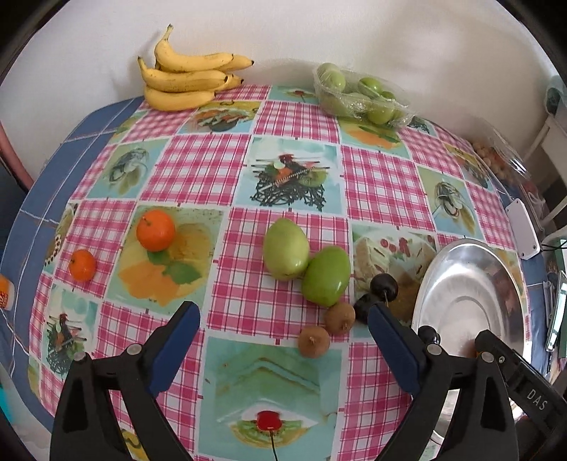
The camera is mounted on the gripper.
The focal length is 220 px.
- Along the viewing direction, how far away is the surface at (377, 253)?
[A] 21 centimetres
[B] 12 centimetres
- [A]
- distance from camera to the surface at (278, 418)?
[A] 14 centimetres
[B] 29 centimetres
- [A]
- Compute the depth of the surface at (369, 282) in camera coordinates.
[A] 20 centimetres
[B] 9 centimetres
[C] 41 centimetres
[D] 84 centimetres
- [A]
